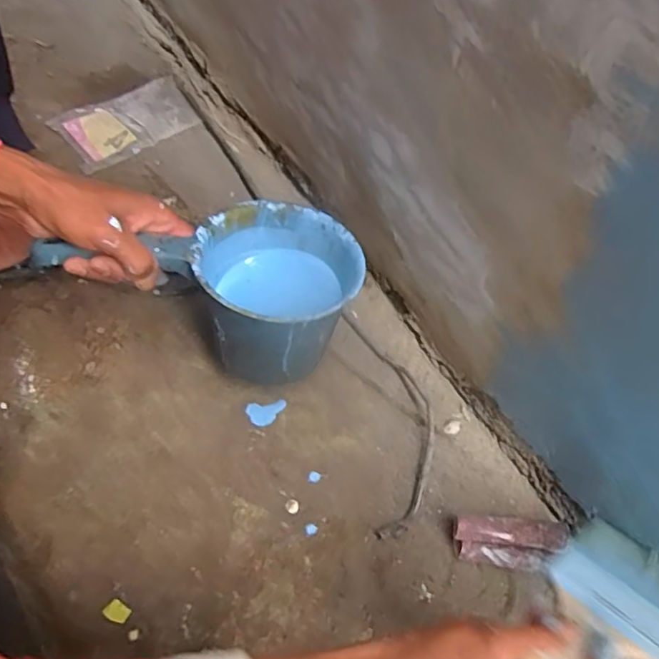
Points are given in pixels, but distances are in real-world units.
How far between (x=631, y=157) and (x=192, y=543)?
1.479 ft

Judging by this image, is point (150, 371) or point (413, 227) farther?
point (150, 371)

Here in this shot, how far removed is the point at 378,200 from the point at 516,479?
301 millimetres

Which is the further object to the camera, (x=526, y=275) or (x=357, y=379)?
(x=357, y=379)

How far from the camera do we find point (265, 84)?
0.64 meters

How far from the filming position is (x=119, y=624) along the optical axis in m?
0.47

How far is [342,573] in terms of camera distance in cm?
49.4

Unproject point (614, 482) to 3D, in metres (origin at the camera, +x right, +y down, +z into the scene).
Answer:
(0.220, 0.118, 0.418)

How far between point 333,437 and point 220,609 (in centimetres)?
18.1

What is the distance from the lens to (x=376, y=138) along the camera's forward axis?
0.49 meters

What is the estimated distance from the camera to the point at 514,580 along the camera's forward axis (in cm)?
49.2

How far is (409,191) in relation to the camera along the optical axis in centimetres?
48.3

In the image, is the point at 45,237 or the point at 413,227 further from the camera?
the point at 413,227

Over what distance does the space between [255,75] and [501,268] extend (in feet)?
1.28

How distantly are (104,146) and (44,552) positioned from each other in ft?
1.61

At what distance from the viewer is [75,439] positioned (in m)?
0.55

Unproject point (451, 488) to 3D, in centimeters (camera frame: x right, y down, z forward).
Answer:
(12.0, 15.6, 54.3)

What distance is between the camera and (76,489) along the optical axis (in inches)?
20.51

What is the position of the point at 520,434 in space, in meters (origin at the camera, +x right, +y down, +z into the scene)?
(0.178, 0.098, 0.513)

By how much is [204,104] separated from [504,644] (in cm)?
73.6

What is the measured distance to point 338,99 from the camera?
51.2 centimetres

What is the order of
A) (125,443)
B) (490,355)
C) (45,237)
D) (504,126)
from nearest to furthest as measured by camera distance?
(504,126) < (45,237) < (490,355) < (125,443)

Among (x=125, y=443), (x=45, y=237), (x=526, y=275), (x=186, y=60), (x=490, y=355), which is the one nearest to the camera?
(x=526, y=275)
